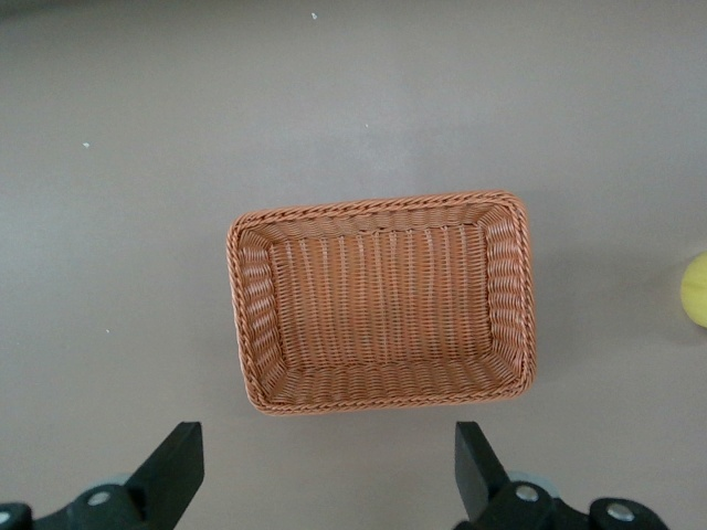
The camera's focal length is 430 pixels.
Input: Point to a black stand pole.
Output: Not found
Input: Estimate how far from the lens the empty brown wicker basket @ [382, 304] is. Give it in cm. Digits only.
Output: 54.7
